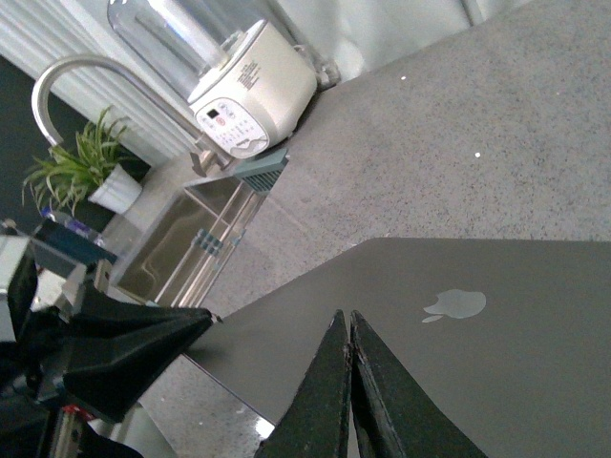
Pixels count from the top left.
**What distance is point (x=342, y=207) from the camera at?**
About 48.3 centimetres.

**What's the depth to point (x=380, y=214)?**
About 42.0 centimetres.

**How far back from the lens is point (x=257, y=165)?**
About 77.5 centimetres.

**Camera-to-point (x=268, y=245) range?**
About 55.8 centimetres.

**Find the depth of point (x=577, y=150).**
About 29.9 centimetres.

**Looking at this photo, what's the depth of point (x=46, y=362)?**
About 21.7 centimetres.

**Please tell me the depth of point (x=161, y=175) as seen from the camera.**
About 150.0 centimetres.

